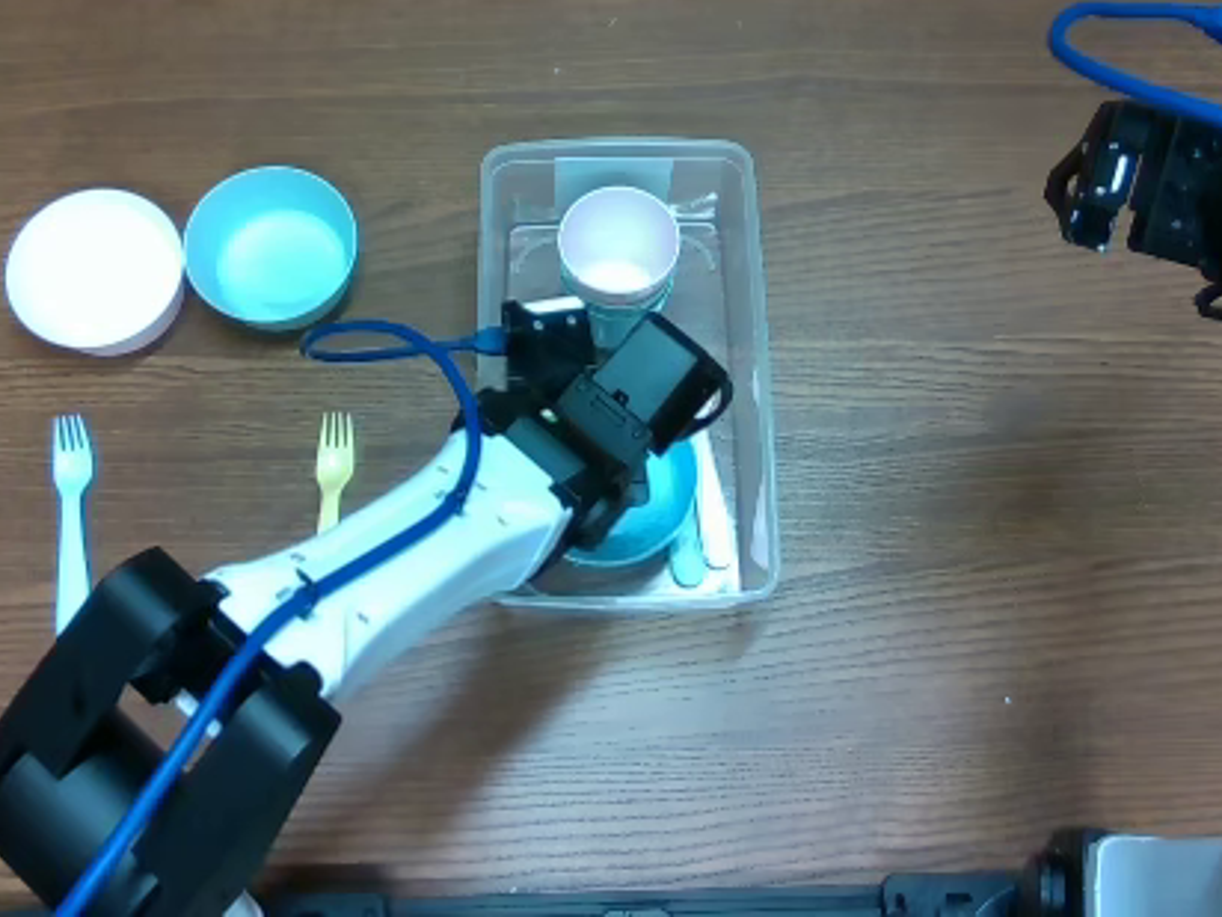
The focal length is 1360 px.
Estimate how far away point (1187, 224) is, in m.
0.61
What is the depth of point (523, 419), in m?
0.62
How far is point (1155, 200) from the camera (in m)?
0.61
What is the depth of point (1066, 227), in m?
0.63
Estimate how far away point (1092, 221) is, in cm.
63.1
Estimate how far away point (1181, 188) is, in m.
0.61
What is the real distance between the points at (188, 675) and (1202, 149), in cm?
48.4
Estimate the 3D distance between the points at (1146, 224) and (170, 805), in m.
0.47
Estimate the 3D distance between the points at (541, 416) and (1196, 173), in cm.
31.5
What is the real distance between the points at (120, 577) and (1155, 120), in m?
0.49
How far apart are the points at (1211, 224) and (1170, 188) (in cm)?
2.4
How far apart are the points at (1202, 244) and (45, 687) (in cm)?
51.5
